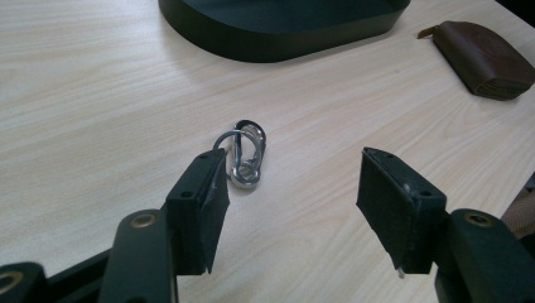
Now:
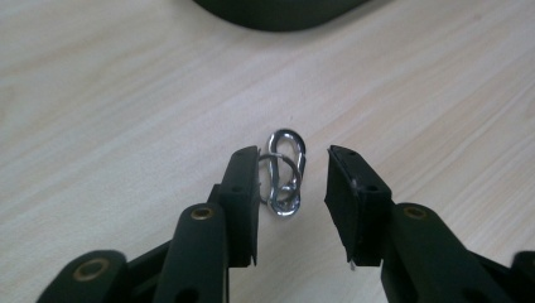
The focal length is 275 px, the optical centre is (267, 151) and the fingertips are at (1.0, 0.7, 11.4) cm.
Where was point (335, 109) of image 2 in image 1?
[291, 115]
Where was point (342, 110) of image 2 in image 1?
[297, 117]
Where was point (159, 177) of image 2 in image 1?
[131, 148]
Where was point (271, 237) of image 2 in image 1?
[235, 207]
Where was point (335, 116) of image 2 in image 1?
[291, 120]
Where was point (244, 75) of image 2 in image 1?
[217, 84]
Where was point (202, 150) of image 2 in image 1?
[173, 133]
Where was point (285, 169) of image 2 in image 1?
[249, 146]
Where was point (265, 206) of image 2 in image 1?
[230, 180]
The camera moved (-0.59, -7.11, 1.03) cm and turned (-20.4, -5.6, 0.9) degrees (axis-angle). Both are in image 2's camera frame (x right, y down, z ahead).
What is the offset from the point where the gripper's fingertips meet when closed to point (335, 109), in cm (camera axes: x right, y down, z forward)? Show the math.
Same point in image 1: (291, 115)
Lens distortion: small
With the camera's turn undone = (291, 115) rotated by (20.4, 5.6, -0.9) degrees = (322, 3)
Parallax in y = 3 - 109 = -106 px
Pixels from centre = 3 - 151 = -148 px
Depth = (focal length * move down - pixels from centre * move ahead) / parallax = (275 * (-7.11) - (-148) * 1.03) / (-106) = (-1955.25 - (-152.44)) / (-106) = -1802.81 / (-106) = 17.0 cm
Right of the camera = (x - centre x) * depth / focal length = (335 - 267) * 17.0 / 275 = 4.2 cm
Down from the camera = (y - centre y) * depth / focal length = (109 - 151) * 17.0 / 275 = -2.6 cm
From the fingertips = (right, down, depth) - fingertips = (4.2, -2.6, 17.0) - (1.0, 0.7, 11.4) = (3.2, -3.3, 5.6) cm
Between the fingers? no
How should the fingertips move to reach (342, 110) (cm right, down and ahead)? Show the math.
Same point in image 1: (297, 117)
Lens distortion: small
With the camera's turn undone = (297, 117) rotated by (20.4, 5.6, -0.9) degrees = (329, 6)
Parallax in y = 6 - 110 = -104 px
Pixels from centre = 6 - 151 = -145 px
Depth = (focal length * move down - pixels from centre * move ahead) / parallax = (275 * (-7.11) - (-145) * 1.03) / (-104) = (-1955.25 - (-149.35)) / (-104) = -1805.9 / (-104) = 17.4 cm
Right of the camera = (x - centre x) * depth / focal length = (342 - 267) * 17.4 / 275 = 4.7 cm
Down from the camera = (y - centre y) * depth / focal length = (110 - 151) * 17.4 / 275 = -2.6 cm
From the fingertips = (right, down, depth) - fingertips = (4.7, -2.6, 17.4) - (1.0, 0.7, 11.4) = (3.7, -3.3, 6.0) cm
Between the fingers? no
